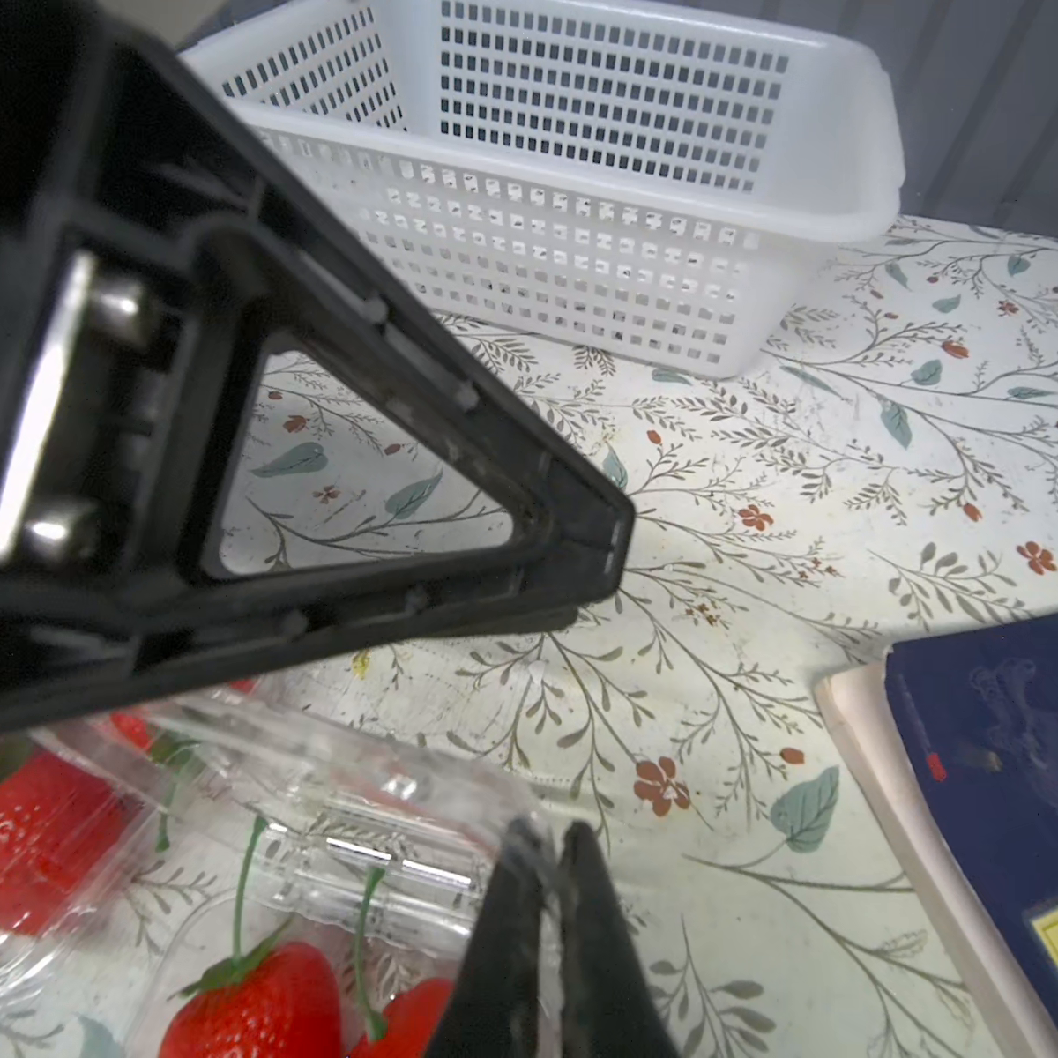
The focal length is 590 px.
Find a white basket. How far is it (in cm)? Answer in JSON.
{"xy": [627, 244], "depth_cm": 26.2}
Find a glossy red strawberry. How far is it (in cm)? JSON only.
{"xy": [275, 1016], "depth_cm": 14.0}
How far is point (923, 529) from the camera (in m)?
0.284
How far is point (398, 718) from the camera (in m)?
0.214
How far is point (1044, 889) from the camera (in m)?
0.172
